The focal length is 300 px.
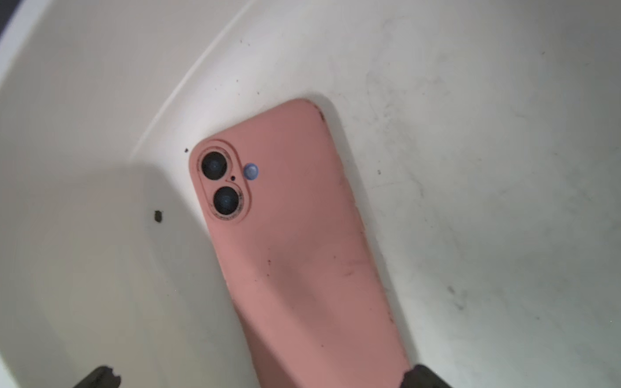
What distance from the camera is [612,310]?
0.507ft

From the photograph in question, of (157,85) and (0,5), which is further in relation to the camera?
(0,5)

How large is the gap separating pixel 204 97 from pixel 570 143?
172mm

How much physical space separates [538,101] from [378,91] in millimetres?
68

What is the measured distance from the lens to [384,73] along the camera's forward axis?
153 mm

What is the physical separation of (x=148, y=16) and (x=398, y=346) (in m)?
0.174

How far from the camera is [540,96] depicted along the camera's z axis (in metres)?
0.153

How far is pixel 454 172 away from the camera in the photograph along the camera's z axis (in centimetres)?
15.2

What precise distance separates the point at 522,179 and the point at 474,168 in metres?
0.021

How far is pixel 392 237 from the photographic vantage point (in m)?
0.153

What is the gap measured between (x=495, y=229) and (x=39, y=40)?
0.637ft

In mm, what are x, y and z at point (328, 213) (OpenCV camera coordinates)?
(8, 9, 150)

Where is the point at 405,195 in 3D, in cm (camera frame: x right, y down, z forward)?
(4.4, 0.1, 15.2)

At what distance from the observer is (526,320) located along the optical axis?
0.155 m

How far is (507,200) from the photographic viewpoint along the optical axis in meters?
0.153

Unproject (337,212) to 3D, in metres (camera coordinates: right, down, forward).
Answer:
(0.012, 0.009, 0.149)

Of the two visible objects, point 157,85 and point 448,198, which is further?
point 448,198

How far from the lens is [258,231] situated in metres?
0.152

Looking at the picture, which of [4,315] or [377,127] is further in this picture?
[377,127]

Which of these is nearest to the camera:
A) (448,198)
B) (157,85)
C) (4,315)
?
(4,315)

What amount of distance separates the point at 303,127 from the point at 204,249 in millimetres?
81

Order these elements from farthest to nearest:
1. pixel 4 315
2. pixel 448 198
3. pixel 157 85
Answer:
pixel 448 198 → pixel 157 85 → pixel 4 315

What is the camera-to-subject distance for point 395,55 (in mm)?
154
